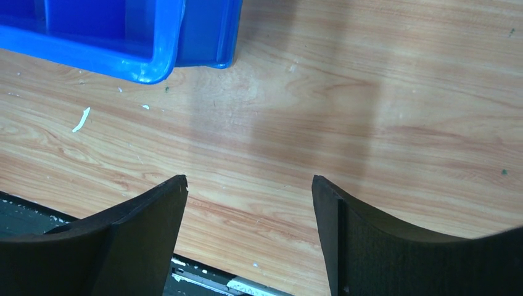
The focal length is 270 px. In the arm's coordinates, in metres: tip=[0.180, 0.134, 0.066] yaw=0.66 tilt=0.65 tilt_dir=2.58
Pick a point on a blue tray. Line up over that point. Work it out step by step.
Blue tray: at (166, 24)
Spot straight below the gripper: (269, 154)
Offset right in the image ≈ -0.023 m
Offset up in the image ≈ 0.077 m
Image right, in the arm's axes = (cos(yaw), sin(yaw)) = (cos(0.66), sin(0.66)) = (0.790, 0.613)
Image up, in the arm's axes = (-sin(yaw), cos(yaw)) = (-0.613, 0.790)
Move = offset right · image right + offset up · image up = -0.023 · (0.790, 0.613) + 0.077 · (-0.613, 0.790) = (-0.065, 0.047) m
Target = tip + move = (0.180, 0.134) + (-0.065, 0.047) = (0.115, 0.181) m
Distance to move = √((-0.065)² + 0.047²) = 0.080 m
Lined up before the move (within 0.02 m)? 0.080 ≥ 0.02, so no
